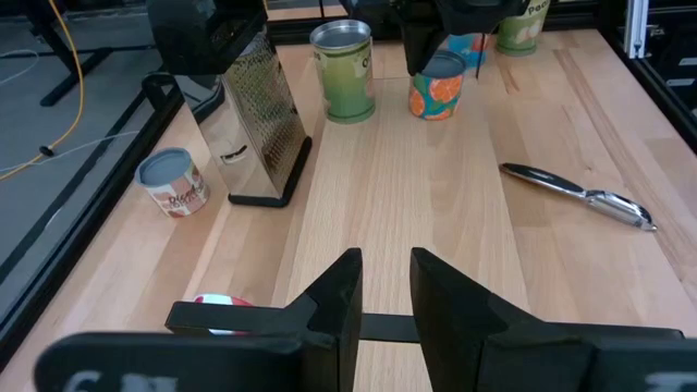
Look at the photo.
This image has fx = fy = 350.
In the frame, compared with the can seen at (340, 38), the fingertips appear lower.
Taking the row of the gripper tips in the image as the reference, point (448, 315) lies below it.
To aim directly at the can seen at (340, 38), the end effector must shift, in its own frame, up.
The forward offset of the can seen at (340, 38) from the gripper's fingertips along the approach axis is 333 mm.
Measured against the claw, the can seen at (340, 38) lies left.
